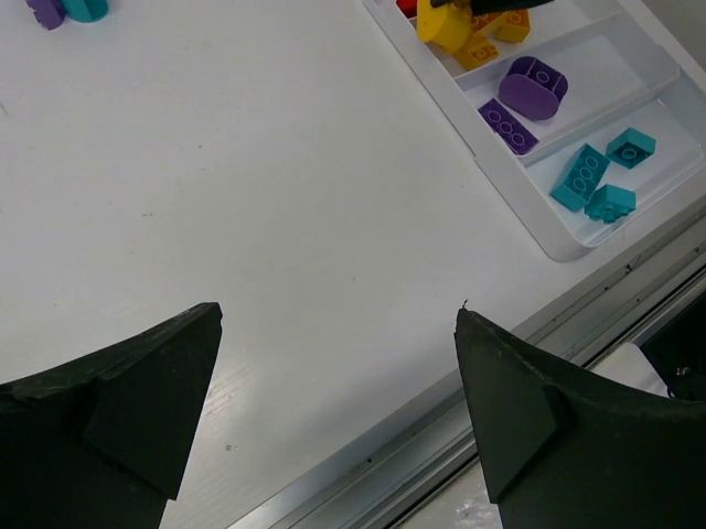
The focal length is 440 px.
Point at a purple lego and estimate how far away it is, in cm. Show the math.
Pixel: (533, 88)
Edges: (507, 73), (560, 105)
Size in pixels = √((560 - 507)² + (105 - 73)²) = 62 px
True size ≈ 5.9 cm
Distance = focal length × true size / size in pixels = 440 × 5.9 / 62 = 41.9 cm
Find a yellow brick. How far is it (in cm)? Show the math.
Pixel: (445, 24)
Edges: (417, 23), (470, 31)
Size in pixels = √((470 - 417)² + (31 - 23)²) = 54 px
True size ≈ 5.0 cm
Distance = focal length × true size / size in pixels = 440 × 5.0 / 54 = 40.7 cm
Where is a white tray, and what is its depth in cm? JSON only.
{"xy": [641, 83], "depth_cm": 50.6}
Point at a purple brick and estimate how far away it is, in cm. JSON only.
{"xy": [52, 19], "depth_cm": 38.4}
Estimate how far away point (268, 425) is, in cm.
32.0
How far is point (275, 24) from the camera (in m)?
0.439
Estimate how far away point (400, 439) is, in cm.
34.5
